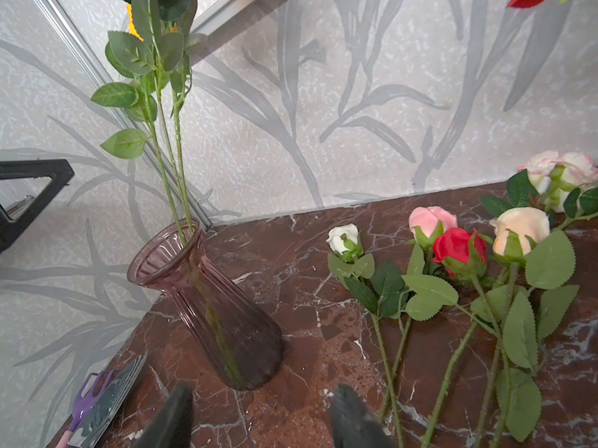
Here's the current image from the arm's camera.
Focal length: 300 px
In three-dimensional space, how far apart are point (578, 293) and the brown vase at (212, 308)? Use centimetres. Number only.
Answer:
37.9
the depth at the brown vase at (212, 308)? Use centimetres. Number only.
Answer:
34.4
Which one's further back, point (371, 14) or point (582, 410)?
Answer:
point (371, 14)
